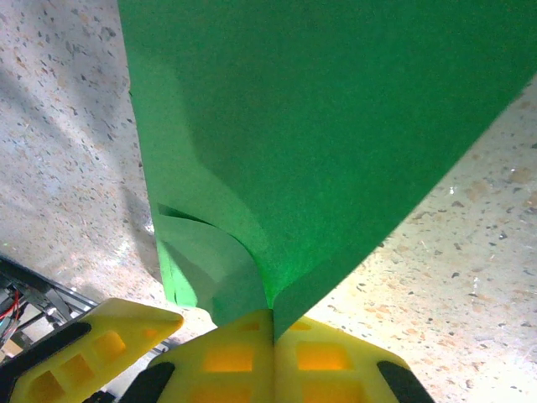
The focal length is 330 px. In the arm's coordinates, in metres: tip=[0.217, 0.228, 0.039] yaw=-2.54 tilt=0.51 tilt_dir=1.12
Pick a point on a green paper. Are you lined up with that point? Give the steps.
Green paper: pixel (300, 122)
Going straight down, the gripper lands at: (303, 270)
Offset right in the image ≈ -0.006 m
Offset up in the image ≈ 0.049 m
Image right, in the arm's axes = (cos(yaw), sin(yaw)) = (cos(-2.54), sin(-2.54)) = (-0.824, -0.566)
Image up, in the arm's axes = (-sin(yaw), cos(yaw)) = (0.566, -0.824)
Move = offset right × image right + offset up × image up = -0.006 × (-0.824, -0.566) + 0.049 × (0.566, -0.824) = (0.033, -0.037) m
Goal = tip + move = (0.217, 0.228) + (0.033, -0.037) = (0.250, 0.191) m
Distance to move = √(0.033² + (-0.037)²) = 0.050 m
Lined up (within 0.02 m)? 0.050 ≥ 0.02, so no
